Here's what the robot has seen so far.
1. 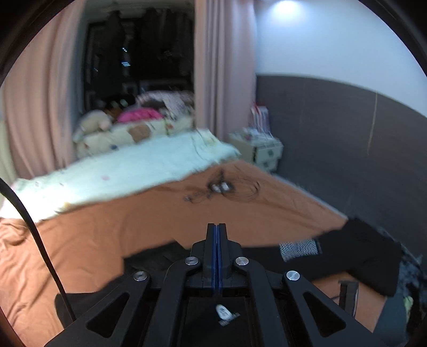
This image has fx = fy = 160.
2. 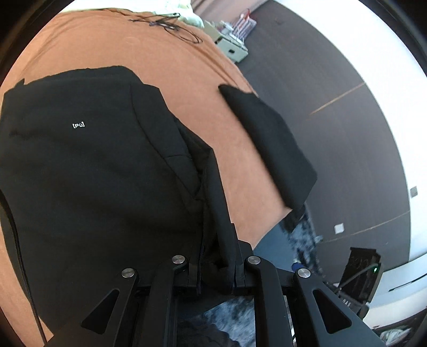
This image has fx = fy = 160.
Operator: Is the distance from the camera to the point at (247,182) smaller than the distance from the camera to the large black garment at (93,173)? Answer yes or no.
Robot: No.
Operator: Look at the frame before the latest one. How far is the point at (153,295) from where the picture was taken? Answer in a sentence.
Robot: It's 61 mm away.
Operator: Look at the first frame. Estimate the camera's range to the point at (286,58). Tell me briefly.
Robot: Estimated at 1145 mm.
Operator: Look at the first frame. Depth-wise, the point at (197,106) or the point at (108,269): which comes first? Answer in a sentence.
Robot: The point at (108,269) is the nearer one.
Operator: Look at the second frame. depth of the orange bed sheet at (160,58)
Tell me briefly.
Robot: Close to 313 mm.
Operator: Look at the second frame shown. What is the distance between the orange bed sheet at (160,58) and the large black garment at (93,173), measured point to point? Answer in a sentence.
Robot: It comes to 362 mm.
